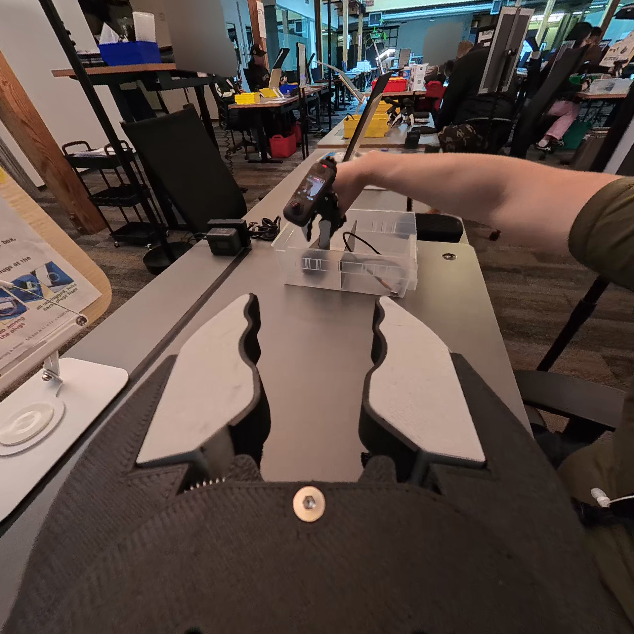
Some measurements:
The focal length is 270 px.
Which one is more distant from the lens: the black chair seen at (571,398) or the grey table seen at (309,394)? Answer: the black chair
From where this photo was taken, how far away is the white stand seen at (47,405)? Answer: 0.402 meters
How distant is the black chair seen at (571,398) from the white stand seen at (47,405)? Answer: 0.872 meters
